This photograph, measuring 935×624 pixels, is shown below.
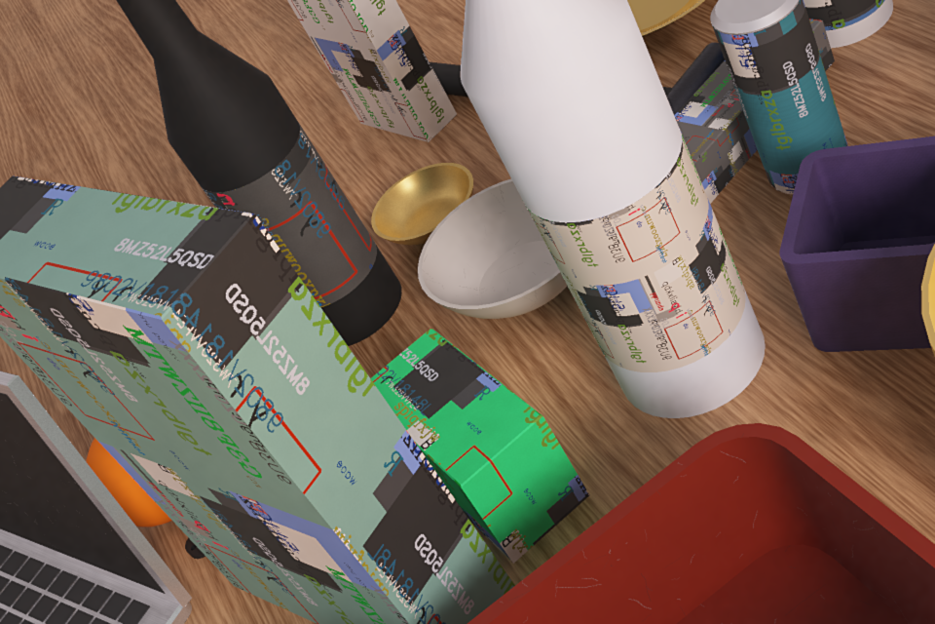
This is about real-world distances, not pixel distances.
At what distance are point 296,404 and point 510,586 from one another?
0.19 m

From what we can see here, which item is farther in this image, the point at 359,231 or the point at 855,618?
the point at 359,231

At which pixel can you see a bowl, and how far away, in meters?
(421,203), 1.003 meters

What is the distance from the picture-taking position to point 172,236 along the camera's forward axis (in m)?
0.55

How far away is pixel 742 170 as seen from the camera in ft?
2.89

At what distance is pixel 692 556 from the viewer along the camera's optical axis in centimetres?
63.7

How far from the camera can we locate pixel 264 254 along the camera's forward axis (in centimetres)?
54.2

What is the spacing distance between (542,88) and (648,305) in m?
0.14

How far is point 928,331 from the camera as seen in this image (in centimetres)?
56.9

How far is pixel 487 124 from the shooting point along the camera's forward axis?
64.1cm

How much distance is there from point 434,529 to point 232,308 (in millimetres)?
175

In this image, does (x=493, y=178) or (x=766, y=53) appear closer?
(x=766, y=53)

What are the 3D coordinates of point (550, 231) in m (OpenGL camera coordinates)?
(0.042, 0.041, -0.676)

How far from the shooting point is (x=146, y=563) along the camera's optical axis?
0.78 metres

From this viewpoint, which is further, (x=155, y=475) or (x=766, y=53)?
(x=766, y=53)

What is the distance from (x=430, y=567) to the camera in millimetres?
649

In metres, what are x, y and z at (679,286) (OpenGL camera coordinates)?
(0.110, 0.013, -0.688)

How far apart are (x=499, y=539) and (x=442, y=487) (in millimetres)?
82

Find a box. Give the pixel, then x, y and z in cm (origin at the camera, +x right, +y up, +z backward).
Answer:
(482, 444), at (0.8, -7.0, -69.9)
